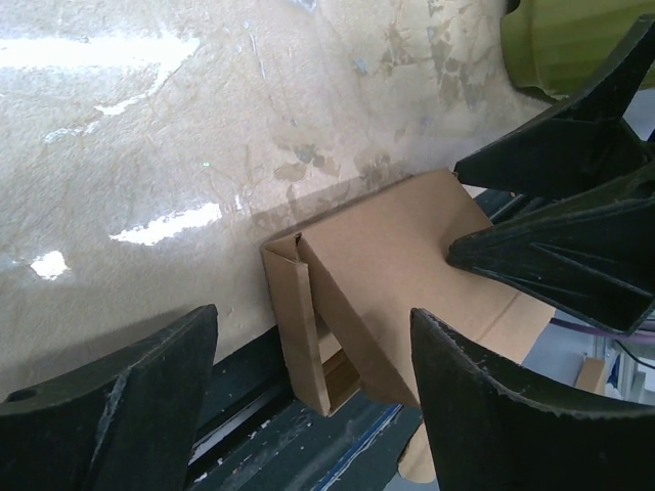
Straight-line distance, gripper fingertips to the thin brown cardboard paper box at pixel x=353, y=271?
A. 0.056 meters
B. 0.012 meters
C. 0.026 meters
C

